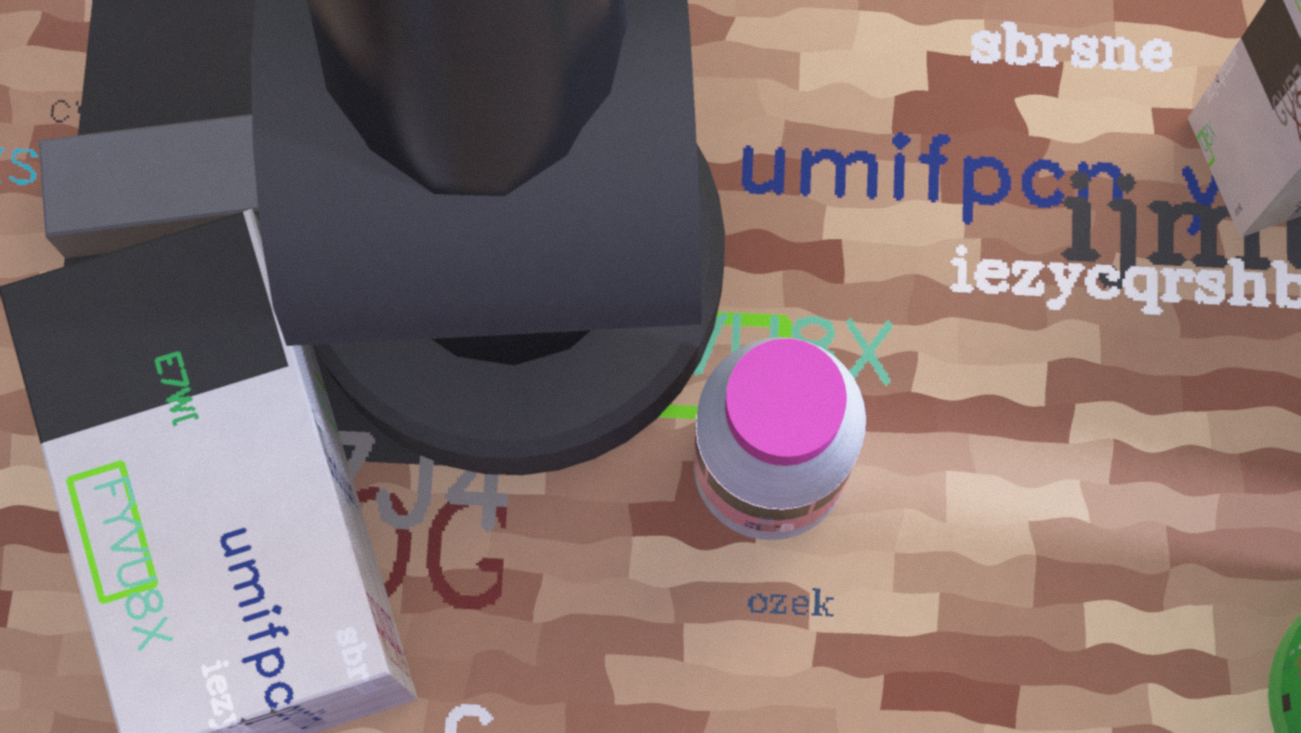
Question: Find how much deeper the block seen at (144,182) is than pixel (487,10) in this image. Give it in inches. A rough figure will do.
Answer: 7

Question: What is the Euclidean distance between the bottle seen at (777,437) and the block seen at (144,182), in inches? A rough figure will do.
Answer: 8

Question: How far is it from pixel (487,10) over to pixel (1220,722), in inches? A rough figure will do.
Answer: 12

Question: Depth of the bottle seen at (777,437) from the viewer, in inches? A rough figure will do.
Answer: 24

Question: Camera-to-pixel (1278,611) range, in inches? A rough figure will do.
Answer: 27

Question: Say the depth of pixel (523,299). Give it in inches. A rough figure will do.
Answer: 22

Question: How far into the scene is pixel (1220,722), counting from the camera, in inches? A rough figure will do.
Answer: 27

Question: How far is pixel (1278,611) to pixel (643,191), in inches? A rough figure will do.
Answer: 10

